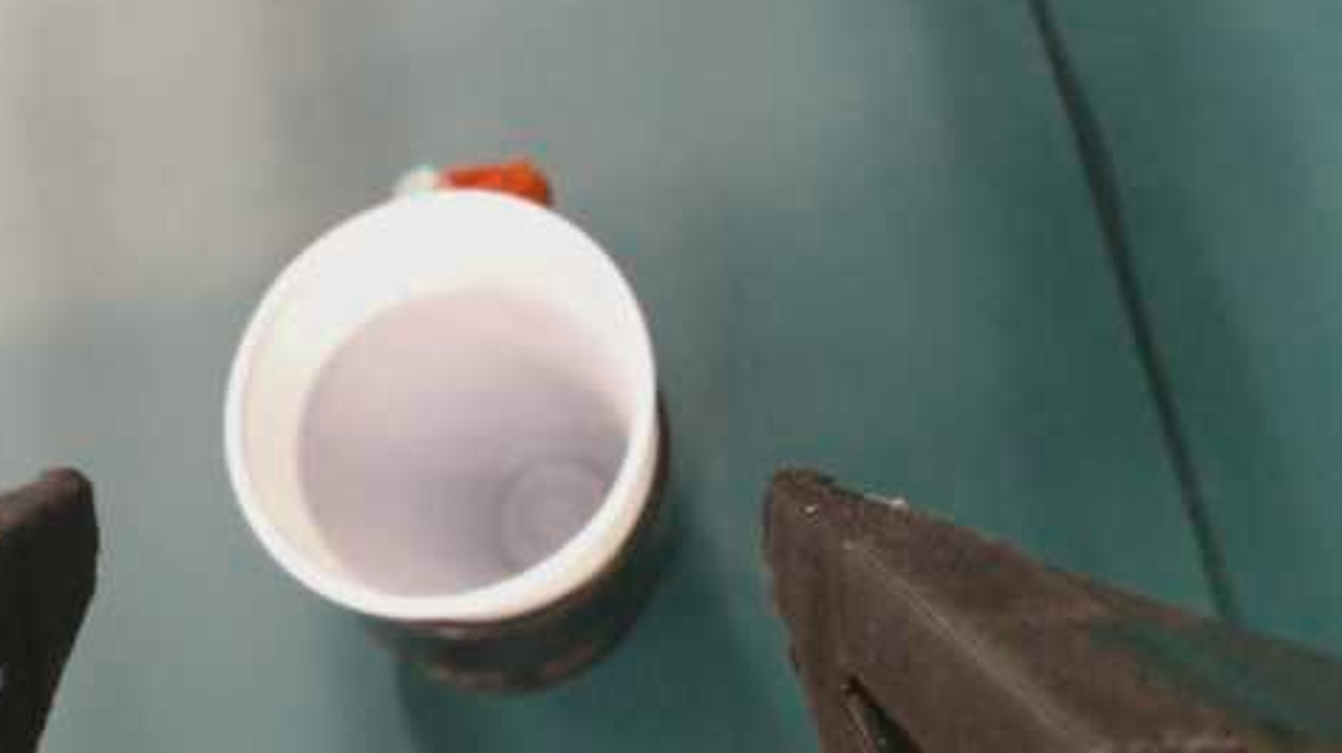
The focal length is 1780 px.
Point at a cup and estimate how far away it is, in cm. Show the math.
Position in the image: (443, 440)
Edge pixels: (306, 247), (617, 618)
Size in the image = sqrt((617 - 306)**2 + (618 - 247)**2) = 484 px
Actual size ~ 9.6 cm
Distance from the camera = focal length * actual size / size in the image = 1780 * 9.6 / 484 = 35.3 cm
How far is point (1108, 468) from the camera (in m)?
0.39
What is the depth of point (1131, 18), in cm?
42.1
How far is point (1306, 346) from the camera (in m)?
0.39
